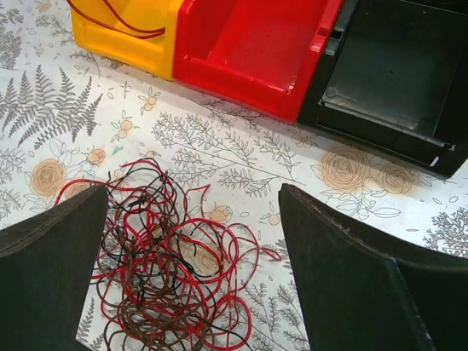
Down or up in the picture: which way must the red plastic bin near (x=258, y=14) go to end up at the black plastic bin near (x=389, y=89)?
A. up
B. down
B
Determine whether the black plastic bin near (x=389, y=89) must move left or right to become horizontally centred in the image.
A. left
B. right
A
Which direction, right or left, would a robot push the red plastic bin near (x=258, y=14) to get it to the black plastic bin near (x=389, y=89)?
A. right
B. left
A
